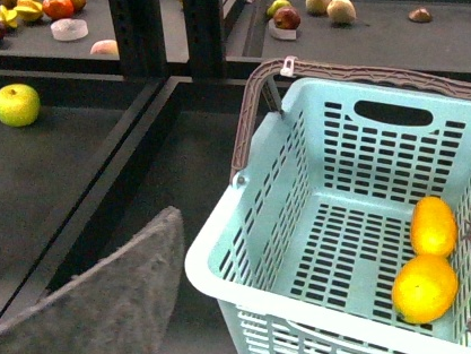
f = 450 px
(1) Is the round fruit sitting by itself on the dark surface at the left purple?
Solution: No, that fruit is yellow-green.
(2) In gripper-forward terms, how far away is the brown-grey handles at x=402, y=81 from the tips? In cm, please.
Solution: 28.6
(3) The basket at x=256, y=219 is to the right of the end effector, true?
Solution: No.
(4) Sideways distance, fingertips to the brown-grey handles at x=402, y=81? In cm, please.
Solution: 10.1 right
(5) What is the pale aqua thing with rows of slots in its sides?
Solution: A plastic shopping basket
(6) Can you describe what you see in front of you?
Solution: I see a pale aqua plastic basket holding two orange-yellow fruits, with dark display surfaces around it and more fruit along the back.
